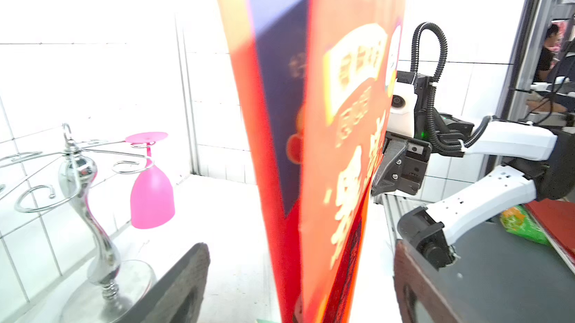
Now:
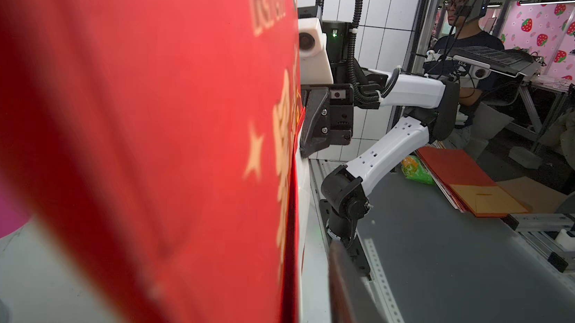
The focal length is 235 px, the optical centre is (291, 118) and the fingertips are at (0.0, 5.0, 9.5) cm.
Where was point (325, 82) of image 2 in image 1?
[406, 134]
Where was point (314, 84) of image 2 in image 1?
[395, 134]
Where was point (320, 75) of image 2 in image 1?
[403, 128]
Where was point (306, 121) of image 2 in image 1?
[382, 166]
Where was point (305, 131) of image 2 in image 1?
[379, 174]
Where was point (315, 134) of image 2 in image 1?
[386, 178]
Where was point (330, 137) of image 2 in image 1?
[398, 184]
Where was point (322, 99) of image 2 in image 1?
[399, 151]
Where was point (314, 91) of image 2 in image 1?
[393, 141]
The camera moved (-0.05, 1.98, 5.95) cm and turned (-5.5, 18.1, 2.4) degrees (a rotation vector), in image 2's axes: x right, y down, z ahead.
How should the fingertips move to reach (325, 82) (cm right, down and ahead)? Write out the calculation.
Match in image 1: (406, 134)
Lens distortion: small, but non-square pixels can throw off triangulation
Depth: about 27.8 cm
Right of the camera: about 3.9 cm
Down from the camera: about -4.1 cm
Offset = (right, down, depth) - fingertips = (3.9, -4.1, 27.8) - (0.0, 5.0, 9.5) = (3.9, -9.1, 18.3) cm
Between the fingers? no
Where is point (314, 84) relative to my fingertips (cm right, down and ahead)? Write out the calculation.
Match in image 1: (395, 134)
Lens distortion: small, but non-square pixels can throw off triangulation
Depth: about 27.5 cm
Right of the camera: about 2.6 cm
Down from the camera: about -3.7 cm
Offset = (right, down, depth) - fingertips = (2.6, -3.7, 27.5) - (0.0, 5.0, 9.5) = (2.6, -8.7, 18.0) cm
Between the fingers? no
